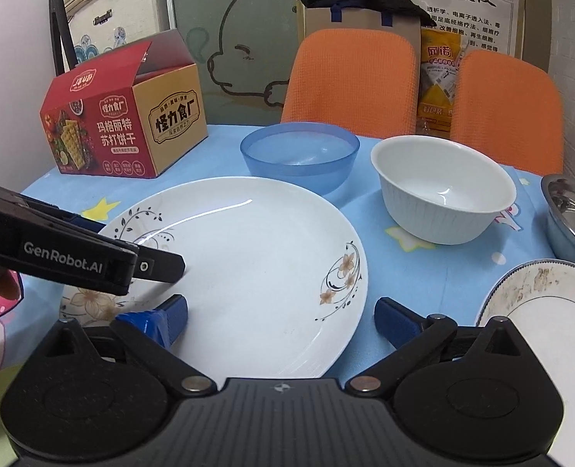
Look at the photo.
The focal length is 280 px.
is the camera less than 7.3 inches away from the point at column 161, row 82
No.
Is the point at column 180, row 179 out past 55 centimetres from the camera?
No.
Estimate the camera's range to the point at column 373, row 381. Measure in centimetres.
Around 5.8 centimetres.
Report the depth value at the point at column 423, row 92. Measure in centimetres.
Around 89.0 centimetres.
